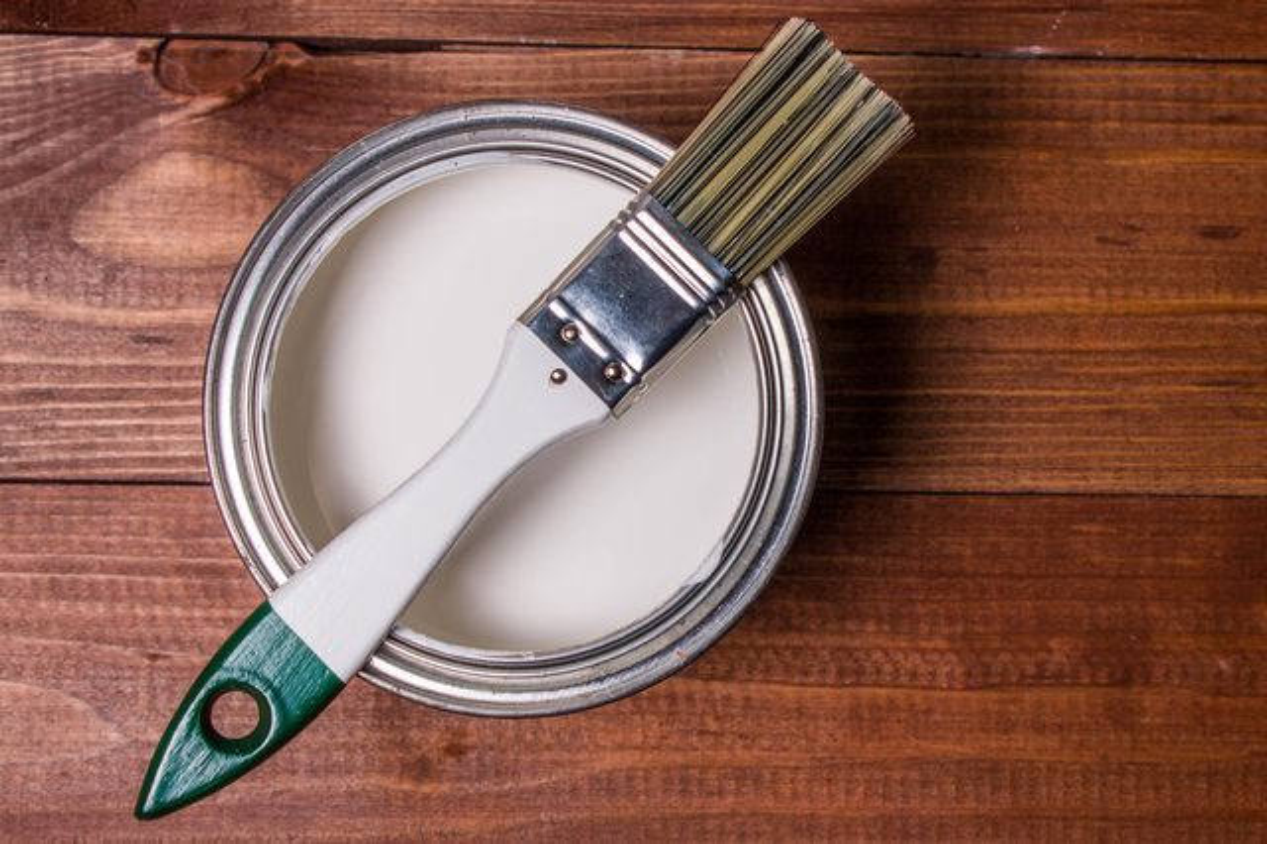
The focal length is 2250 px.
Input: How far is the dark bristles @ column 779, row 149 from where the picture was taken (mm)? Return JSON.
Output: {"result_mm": 403}
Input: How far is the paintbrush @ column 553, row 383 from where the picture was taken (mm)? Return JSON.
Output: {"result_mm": 397}
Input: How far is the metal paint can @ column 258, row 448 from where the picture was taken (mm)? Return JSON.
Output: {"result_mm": 414}
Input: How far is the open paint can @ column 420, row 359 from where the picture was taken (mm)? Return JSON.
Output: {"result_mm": 425}
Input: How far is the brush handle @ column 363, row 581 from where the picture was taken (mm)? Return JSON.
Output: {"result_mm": 390}
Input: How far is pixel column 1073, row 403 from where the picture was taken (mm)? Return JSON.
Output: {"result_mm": 462}
